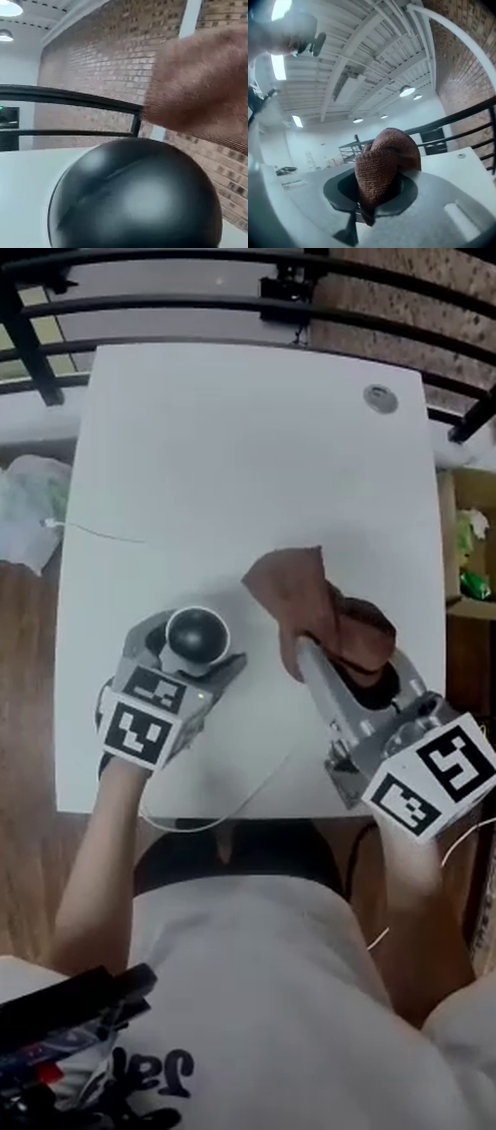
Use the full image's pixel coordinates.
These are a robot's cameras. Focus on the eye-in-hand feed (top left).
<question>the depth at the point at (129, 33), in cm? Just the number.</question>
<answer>173.8</answer>
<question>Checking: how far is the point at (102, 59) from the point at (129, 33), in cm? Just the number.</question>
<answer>51.8</answer>
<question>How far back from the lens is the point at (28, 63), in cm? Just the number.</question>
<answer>498.5</answer>
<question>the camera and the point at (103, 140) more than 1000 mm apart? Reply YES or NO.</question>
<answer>YES</answer>
